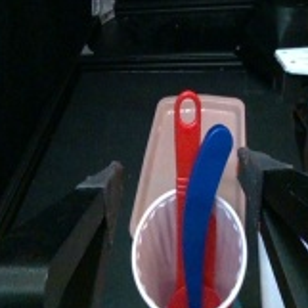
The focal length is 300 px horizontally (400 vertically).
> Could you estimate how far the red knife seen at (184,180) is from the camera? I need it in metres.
0.29 m
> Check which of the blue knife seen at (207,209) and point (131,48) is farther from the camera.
point (131,48)
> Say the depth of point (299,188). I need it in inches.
4 in
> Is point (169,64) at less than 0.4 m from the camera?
no
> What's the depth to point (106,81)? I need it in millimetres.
633 mm
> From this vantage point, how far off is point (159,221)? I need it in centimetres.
30 cm
